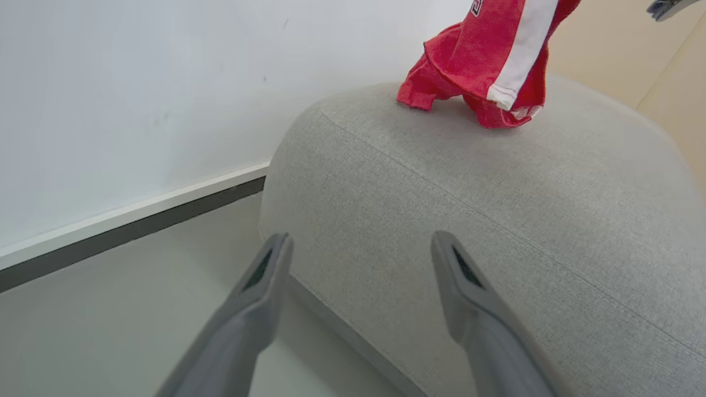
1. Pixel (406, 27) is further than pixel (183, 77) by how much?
Roughly 0.376 m
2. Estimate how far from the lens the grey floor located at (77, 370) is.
Roughly 0.387 m
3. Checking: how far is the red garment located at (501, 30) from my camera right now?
Roughly 0.341 m
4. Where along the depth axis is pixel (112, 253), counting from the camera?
Roughly 0.532 m
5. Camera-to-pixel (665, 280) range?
Roughly 0.291 m
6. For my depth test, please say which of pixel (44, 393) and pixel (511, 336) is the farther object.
Pixel (44, 393)
